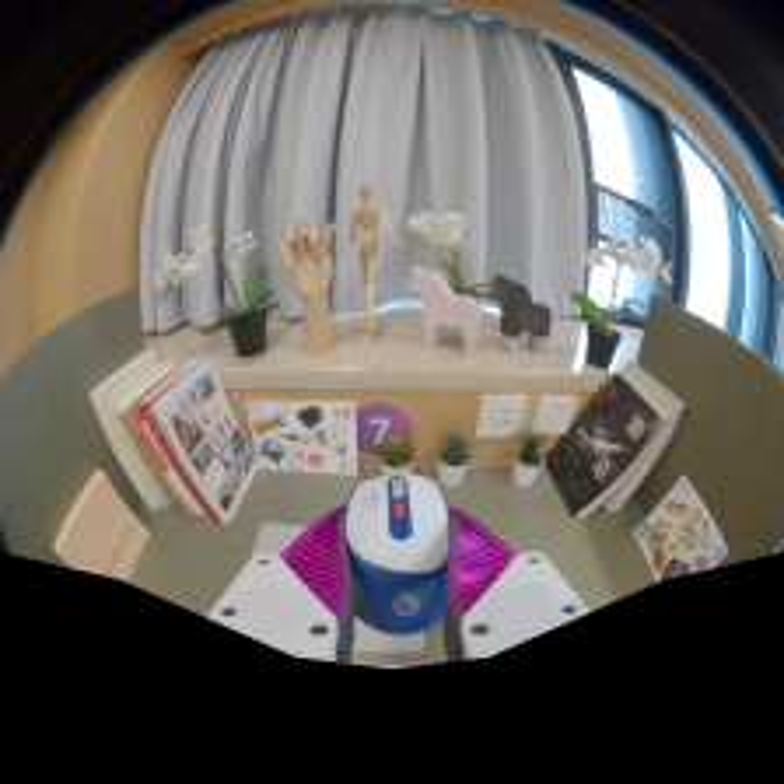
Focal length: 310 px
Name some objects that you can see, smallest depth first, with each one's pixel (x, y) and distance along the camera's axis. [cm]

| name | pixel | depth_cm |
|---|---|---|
| red and white book | [187, 414] | 40.4 |
| black book | [617, 425] | 44.0 |
| wooden hand model | [306, 253] | 47.2 |
| white orchid plant | [253, 295] | 52.6 |
| small potted succulent | [397, 453] | 52.8 |
| black horse figurine | [519, 313] | 53.2 |
| small potted succulent | [453, 460] | 53.4 |
| small potted succulent | [526, 463] | 54.1 |
| wooden mannequin figure | [365, 218] | 54.3 |
| white orchid plant | [449, 232] | 54.4 |
| pink horse figurine | [442, 306] | 54.6 |
| sticker sheet | [292, 435] | 55.3 |

